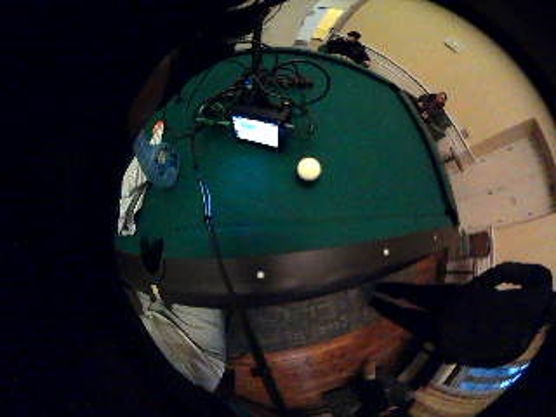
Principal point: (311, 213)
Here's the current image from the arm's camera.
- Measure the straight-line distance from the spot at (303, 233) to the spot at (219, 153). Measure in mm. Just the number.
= 291
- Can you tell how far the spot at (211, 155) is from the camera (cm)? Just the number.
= 26.5
